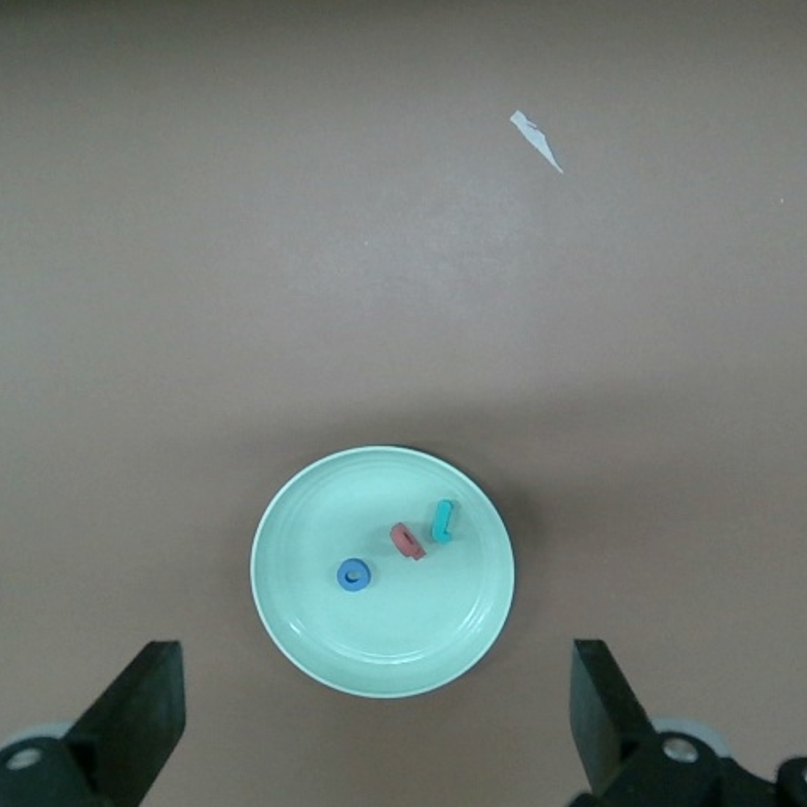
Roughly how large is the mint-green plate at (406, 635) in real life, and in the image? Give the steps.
True size ≈ 19.7 cm
Opposite edges: (251, 572), (513, 572)
Apparent size = 513 - 251 = 262 px
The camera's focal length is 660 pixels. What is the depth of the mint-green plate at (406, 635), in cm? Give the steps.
Depth = focal length × true size / apparent size = 660 × 19.7 / 262 = 49.6 cm
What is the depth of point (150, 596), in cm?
52.9
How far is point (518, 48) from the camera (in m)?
0.463
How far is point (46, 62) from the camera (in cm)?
47.5
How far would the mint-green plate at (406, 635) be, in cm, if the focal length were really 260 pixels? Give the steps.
Depth = focal length × true size / apparent size = 260 × 19.7 / 262 = 19.5 cm
